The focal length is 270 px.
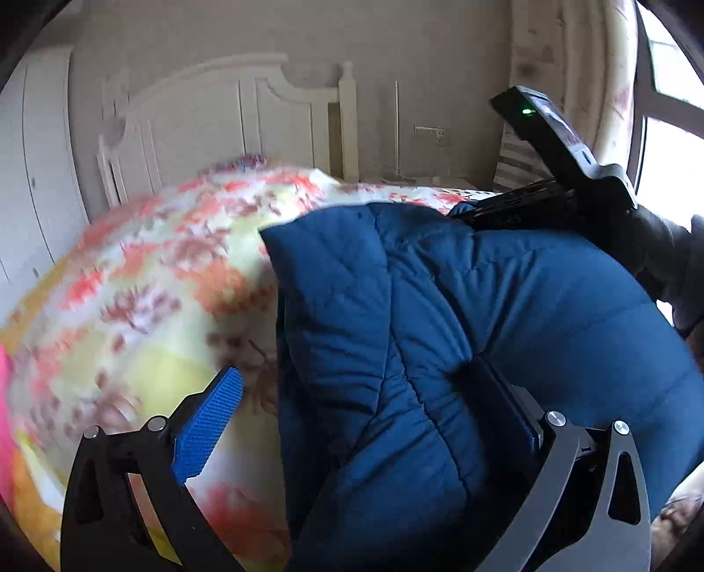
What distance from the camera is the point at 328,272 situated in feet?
0.400

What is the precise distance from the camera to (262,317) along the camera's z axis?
0.229 m

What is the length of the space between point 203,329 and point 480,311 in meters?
0.189

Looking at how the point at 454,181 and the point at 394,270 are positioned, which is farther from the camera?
the point at 454,181

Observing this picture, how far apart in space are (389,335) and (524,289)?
0.073 m

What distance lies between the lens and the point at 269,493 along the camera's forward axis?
0.378 ft

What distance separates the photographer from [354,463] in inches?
2.86

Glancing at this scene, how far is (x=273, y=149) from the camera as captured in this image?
3.531ft

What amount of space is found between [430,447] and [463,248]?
0.098 m

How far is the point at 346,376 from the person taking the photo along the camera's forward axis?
0.097m

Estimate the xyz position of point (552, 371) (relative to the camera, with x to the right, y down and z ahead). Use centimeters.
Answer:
(8.6, 3.5, 9.1)

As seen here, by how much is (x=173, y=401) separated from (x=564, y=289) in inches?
9.54

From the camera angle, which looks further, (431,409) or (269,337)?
(269,337)

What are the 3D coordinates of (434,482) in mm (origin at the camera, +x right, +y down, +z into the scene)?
(25, 60, 67)

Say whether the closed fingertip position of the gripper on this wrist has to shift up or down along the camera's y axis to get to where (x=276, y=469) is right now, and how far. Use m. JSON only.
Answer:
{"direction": "down", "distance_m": 0.069}

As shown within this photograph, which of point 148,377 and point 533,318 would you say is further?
point 148,377

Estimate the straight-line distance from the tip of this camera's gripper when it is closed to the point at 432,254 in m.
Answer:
0.066

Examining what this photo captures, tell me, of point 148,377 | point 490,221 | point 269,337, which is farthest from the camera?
point 269,337

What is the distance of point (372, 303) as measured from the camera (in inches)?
4.40

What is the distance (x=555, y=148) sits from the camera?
0.404 feet

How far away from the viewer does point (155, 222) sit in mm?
303

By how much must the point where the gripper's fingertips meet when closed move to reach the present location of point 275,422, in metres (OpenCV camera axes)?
(-0.050, 0.050, 0.024)

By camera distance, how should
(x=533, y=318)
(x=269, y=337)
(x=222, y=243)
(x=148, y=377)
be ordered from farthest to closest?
(x=222, y=243), (x=269, y=337), (x=148, y=377), (x=533, y=318)

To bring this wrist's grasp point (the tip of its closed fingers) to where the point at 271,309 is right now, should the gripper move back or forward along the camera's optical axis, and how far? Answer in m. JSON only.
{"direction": "forward", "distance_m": 0.109}

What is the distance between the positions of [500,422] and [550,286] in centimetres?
8.0

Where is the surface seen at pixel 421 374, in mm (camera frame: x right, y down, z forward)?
(26, 32, 98)

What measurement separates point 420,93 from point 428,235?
1.204 meters
